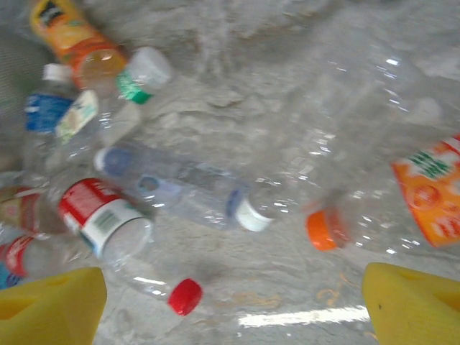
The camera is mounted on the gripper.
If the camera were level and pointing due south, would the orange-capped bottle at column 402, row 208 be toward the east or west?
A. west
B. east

A. west

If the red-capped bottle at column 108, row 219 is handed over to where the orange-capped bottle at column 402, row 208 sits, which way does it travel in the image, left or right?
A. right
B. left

A. right

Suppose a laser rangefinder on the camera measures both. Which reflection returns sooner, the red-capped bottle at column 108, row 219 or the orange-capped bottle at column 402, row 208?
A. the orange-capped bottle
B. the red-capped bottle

A. the orange-capped bottle

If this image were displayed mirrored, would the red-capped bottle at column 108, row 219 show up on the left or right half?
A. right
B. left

A. right

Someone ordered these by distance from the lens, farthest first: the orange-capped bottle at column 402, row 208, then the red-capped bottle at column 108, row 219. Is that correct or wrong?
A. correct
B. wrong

B. wrong

